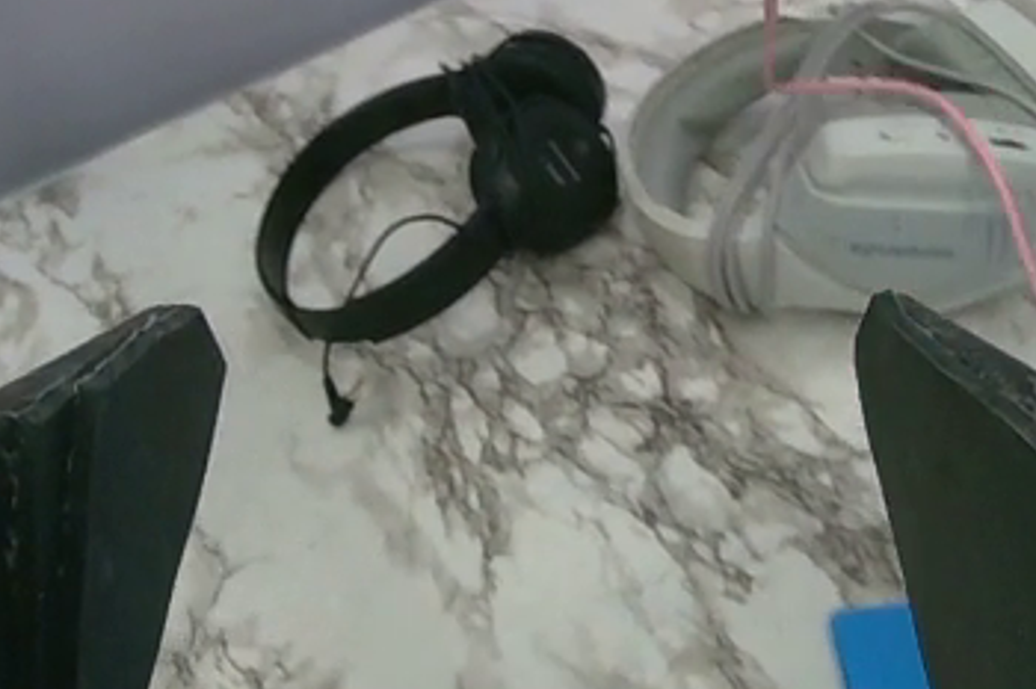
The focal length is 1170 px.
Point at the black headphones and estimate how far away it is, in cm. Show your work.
Position in the image: (534, 99)
Edge pixels: (260, 280), (606, 104)
Span in pixels = sqrt((606 - 260)^2 + (280 - 104)^2) = 388 px
True span ≈ 18.1 cm
Distance from the camera = focal length * true span / span in pixels = 1170 * 18.1 / 388 = 54.6 cm
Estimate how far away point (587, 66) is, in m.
0.56
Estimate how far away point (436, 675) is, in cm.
39.3
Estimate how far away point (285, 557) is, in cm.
43.6
